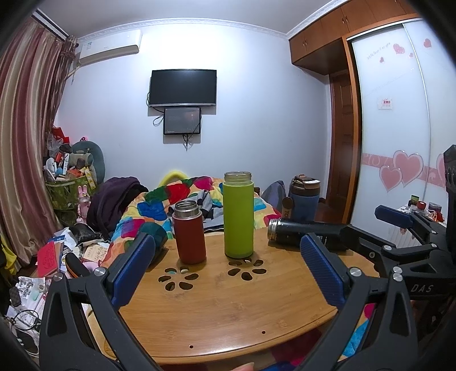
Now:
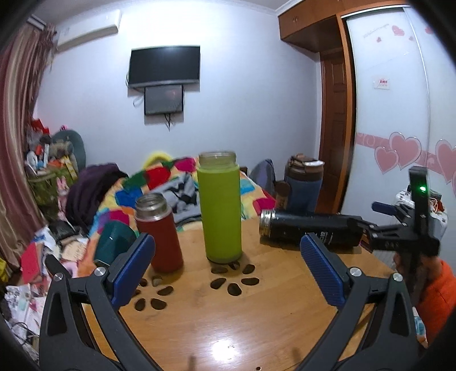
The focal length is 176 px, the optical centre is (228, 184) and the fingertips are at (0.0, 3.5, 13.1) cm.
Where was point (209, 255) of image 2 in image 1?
[227, 252]
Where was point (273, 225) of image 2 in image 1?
[278, 230]
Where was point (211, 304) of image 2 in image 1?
[228, 286]
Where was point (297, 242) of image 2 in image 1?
[298, 244]
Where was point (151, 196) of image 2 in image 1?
[185, 202]
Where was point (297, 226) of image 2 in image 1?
[298, 232]
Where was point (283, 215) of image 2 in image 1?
[287, 222]
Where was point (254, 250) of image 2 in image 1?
[263, 250]
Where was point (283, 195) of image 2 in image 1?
[287, 207]
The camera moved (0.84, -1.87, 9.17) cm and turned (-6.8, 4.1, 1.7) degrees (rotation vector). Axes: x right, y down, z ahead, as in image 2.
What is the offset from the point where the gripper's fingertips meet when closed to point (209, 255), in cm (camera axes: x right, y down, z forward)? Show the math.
Match in image 1: (227, 252)
Lens distortion: small
Without the rotation = (227, 252) rotated by (6.8, -4.1, -1.7) degrees = (216, 229)
Shift in y = 229 - 255 = -26 px
Pixels from centre = 229 - 184 = 45 px
Depth = (focal length * move down - pixels from centre * move ahead) / shift = (176 * (-1.87) - 45 * 9.17) / (-26) = (-329.12 - 412.65) / (-26) = -741.77 / (-26) = 28.5 cm
Right of the camera ≈ -3.3 cm
Down from the camera ≈ 12.2 cm
From the fingertips = (right, down, depth) - fingertips = (-3.3, 12.2, 28.5) - (0.0, 3.5, 13.1) = (-3.3, 8.7, 15.4) cm
Between the fingers? no
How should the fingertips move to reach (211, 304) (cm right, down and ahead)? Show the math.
Match in image 1: (228, 286)
Lens distortion: too large to triangulate
Depth by eye ≈ 19.9 cm
Right of the camera ≈ -2.3 cm
Down from the camera ≈ 16.3 cm
From the fingertips = (right, down, depth) - fingertips = (-2.3, 16.3, 19.9) - (0.0, 3.5, 13.1) = (-2.3, 12.8, 6.8) cm
Between the fingers? no
